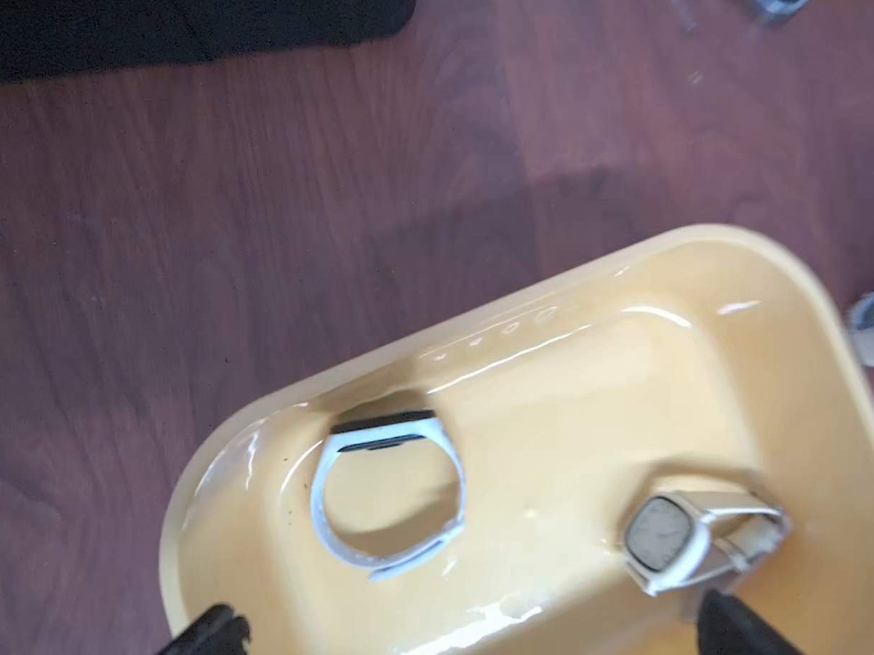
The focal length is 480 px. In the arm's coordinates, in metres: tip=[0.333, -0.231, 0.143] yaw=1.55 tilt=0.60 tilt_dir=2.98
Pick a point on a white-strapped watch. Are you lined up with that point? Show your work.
White-strapped watch: pixel (381, 432)
Going straight down, the gripper lands at: (453, 491)
Offset right in the image ~ -0.032 m
Offset up in the image ~ 0.026 m
Image right, in the arm's axes = (cos(yaw), sin(yaw)) = (cos(1.55), sin(1.55)) = (0.021, 1.000)
Image up, in the arm's axes = (-sin(yaw), cos(yaw)) = (-1.000, 0.021)
Move = offset right * image right + offset up * image up = -0.032 * (0.021, 1.000) + 0.026 * (-1.000, 0.021) = (-0.027, -0.031) m
Target = tip + move = (0.333, -0.231) + (-0.027, -0.031) = (0.306, -0.262) m
Distance to move = sqrt((-0.027)**2 + (-0.031)**2) = 0.041 m
Lined up (within 0.02 m)? 0.041 >= 0.02, so no
